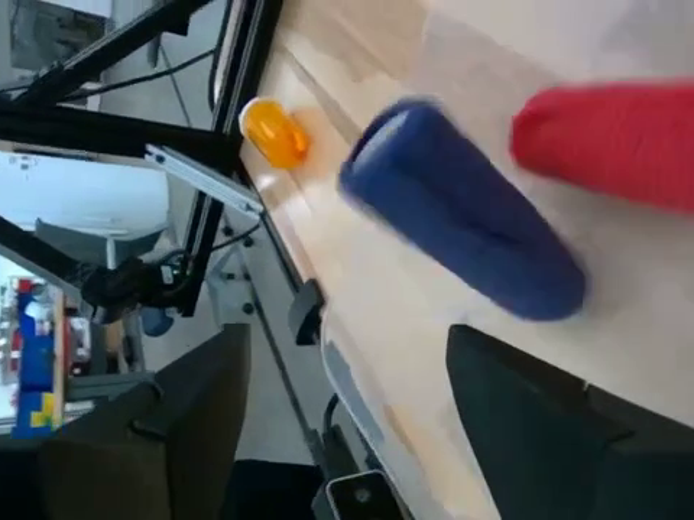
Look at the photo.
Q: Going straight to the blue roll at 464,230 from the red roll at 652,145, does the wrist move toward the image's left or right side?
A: left
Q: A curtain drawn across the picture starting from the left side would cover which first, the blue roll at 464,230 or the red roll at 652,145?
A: the blue roll
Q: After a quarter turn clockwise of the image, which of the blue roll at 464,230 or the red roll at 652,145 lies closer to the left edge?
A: the blue roll
